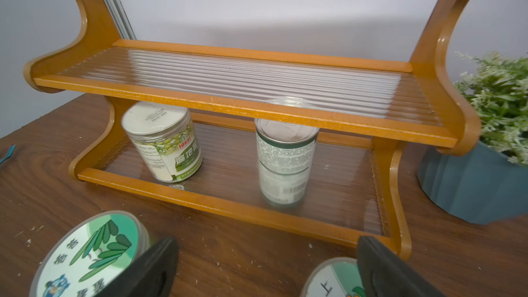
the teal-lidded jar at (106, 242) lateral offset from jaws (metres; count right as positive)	-0.148
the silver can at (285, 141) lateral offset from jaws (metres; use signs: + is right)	0.027
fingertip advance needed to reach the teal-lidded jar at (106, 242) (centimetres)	6.1
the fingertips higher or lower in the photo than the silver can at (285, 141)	lower
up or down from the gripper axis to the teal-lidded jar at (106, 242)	down
